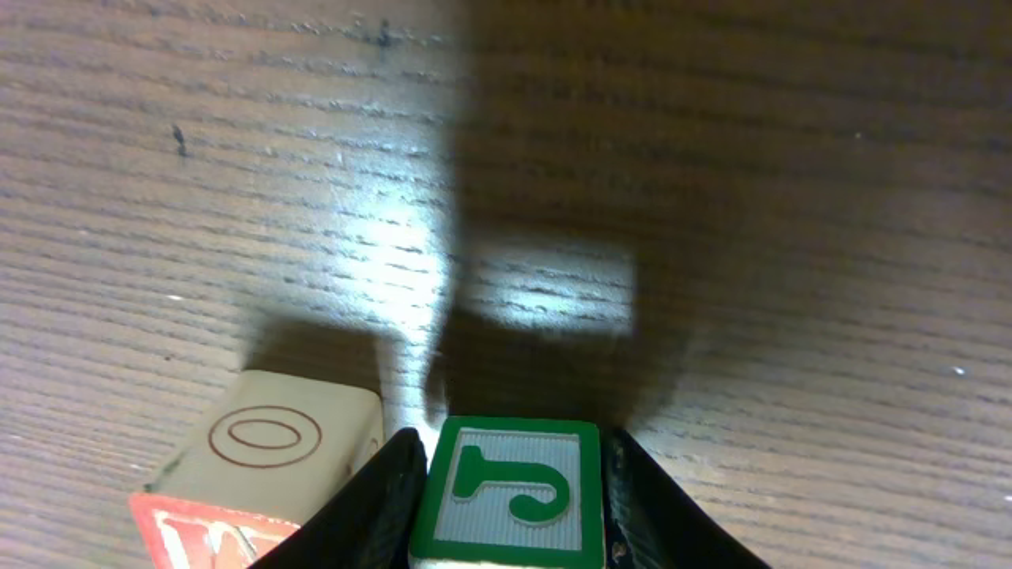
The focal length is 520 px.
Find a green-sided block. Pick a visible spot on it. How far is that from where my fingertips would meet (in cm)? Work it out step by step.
Where the fingertips would meet: pixel (500, 471), depth ≈ 9.5 cm
Green-sided block: pixel (511, 500), depth ≈ 7.9 cm
Forward = object depth - fingertip depth = 7.9 - 9.5 = -1.6 cm
Right of the fingertips ≈ 0.2 cm
Down from the fingertips ≈ -0.1 cm
Straight-line distance = √(forward² + right² + down²) = √((-1.6)² + 0.2² + (-0.1)²) = 1.6 cm
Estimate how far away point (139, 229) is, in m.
0.090
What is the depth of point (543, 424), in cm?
9.2
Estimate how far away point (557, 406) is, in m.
0.096
